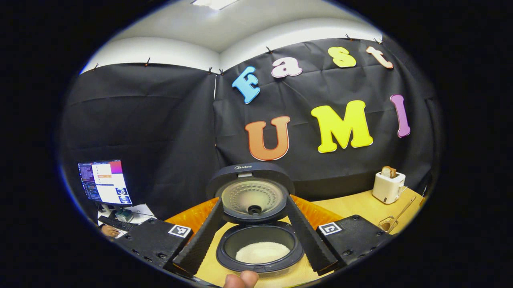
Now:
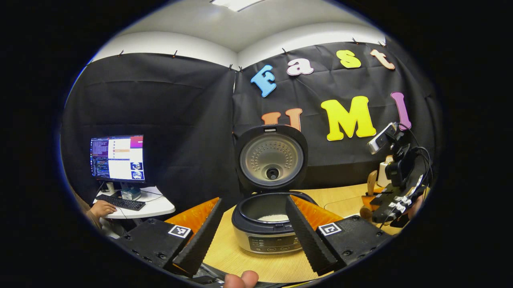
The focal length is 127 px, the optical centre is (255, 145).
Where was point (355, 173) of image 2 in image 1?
[350, 185]
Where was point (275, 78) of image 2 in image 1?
[259, 81]
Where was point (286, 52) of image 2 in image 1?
[271, 50]
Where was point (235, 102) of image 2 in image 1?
[216, 110]
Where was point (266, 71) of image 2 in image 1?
[248, 74]
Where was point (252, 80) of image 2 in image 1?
[234, 84]
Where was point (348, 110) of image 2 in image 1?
[342, 117]
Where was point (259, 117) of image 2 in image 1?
[243, 127]
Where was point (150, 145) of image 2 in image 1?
[132, 165]
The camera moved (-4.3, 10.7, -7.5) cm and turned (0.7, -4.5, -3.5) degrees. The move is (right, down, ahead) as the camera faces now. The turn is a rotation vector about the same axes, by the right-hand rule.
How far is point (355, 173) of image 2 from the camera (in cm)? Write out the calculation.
In image 1: (350, 185)
Lens distortion: too large to triangulate
Depth by eye ~ 57.9 cm
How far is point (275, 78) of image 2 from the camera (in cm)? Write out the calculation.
In image 1: (259, 81)
Lens distortion: too large to triangulate
Depth by eye ~ 91.4 cm
